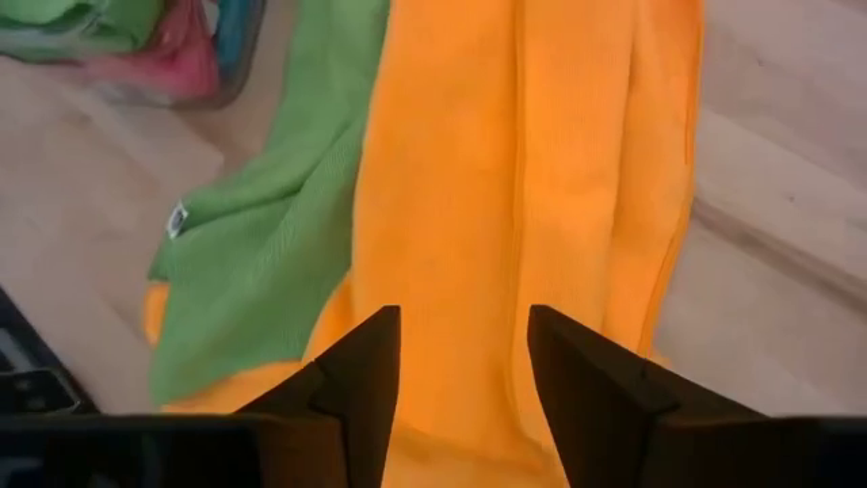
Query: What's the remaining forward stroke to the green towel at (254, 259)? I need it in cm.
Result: 13.2 centimetres
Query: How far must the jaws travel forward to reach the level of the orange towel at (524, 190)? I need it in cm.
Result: 11.2 centimetres
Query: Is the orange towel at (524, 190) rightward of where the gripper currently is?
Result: yes
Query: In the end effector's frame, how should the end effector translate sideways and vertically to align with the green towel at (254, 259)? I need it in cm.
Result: left by 10.9 centimetres; down by 3.7 centimetres
